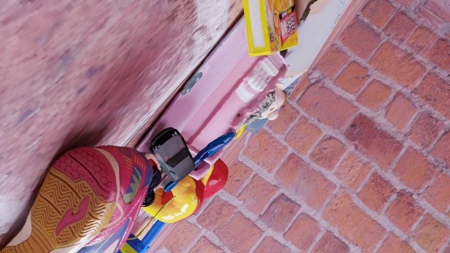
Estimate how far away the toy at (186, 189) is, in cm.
75.1
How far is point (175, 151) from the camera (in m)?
0.455
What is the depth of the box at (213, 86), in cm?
52.9
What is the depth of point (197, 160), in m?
0.524
